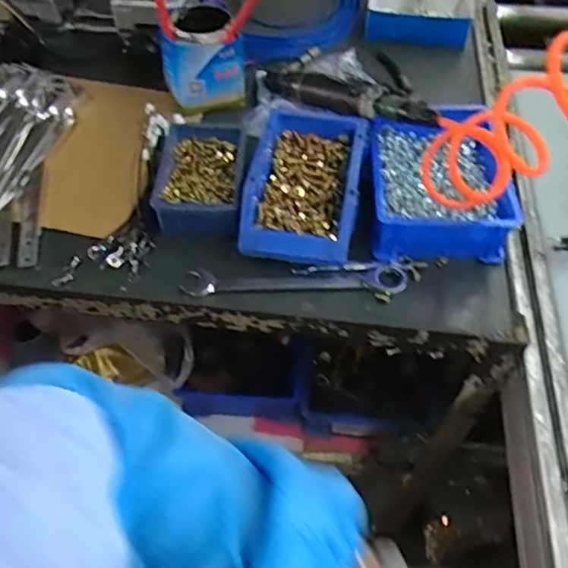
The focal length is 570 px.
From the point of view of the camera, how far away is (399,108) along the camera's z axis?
0.625 meters

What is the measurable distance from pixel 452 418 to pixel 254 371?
33.1cm

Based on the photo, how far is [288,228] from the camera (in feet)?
1.983

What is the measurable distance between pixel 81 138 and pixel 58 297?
254mm

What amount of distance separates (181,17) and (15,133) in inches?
10.23

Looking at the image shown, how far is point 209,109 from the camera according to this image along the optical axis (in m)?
0.773

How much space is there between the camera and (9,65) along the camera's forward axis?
2.523 ft

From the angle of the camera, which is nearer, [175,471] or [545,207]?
[175,471]

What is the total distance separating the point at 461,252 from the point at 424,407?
37.9 cm

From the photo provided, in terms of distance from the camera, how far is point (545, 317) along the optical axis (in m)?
0.593

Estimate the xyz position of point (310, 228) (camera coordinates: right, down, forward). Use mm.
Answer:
(28, -60, 616)

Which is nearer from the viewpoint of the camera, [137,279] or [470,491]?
[137,279]

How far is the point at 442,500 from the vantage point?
43.74 inches

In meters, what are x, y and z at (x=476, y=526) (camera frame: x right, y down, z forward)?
(0.363, 0.458, 1.078)

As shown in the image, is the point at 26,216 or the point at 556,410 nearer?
the point at 556,410

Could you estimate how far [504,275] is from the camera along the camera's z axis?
0.616 m

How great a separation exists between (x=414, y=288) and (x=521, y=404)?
6.16 inches

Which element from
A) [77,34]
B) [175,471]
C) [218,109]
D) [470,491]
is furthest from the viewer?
[470,491]

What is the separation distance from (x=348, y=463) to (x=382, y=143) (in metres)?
0.513

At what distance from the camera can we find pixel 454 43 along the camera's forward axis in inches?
33.10

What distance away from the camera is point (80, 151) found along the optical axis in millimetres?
724

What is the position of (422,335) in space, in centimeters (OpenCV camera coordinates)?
(13.8, 5.1, 57.0)

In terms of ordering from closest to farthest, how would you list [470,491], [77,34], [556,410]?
[556,410]
[77,34]
[470,491]
